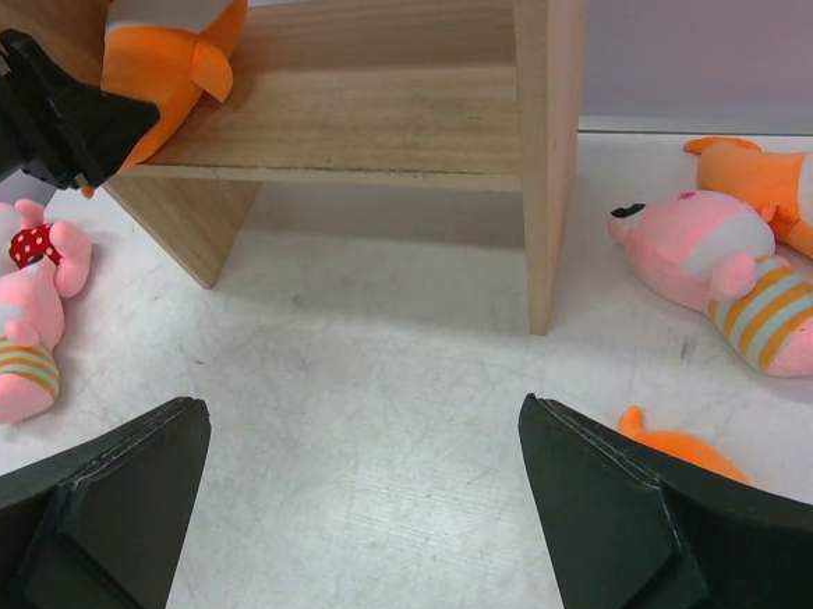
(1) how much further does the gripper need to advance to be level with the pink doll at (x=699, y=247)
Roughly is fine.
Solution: Still 0.24 m.
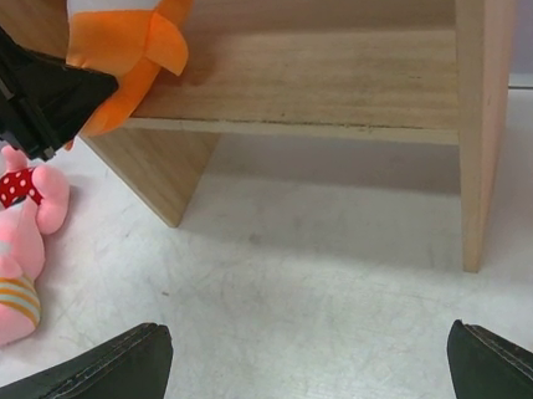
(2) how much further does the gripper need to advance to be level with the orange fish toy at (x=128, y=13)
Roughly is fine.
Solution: Still 0.31 m.
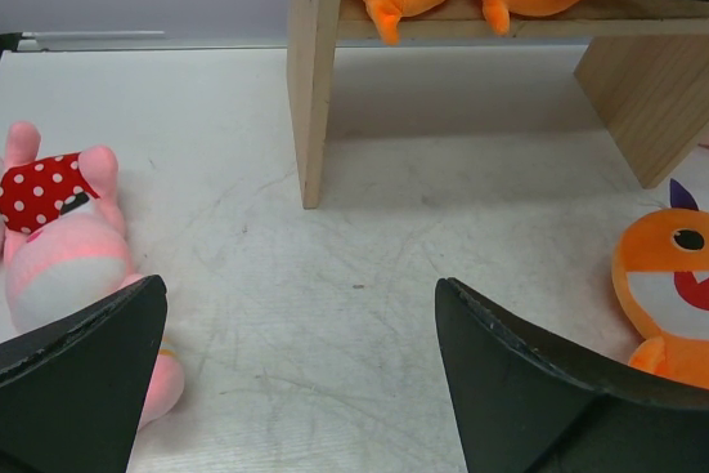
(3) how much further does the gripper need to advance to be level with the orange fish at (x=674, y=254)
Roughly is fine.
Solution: Still 0.16 m.
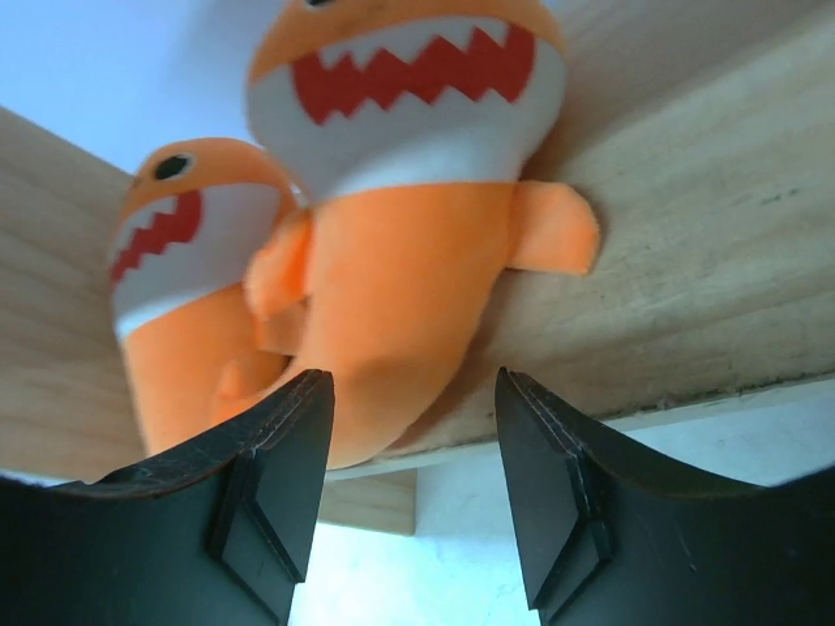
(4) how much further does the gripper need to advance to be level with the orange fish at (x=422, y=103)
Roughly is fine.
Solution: Still 0.06 m.
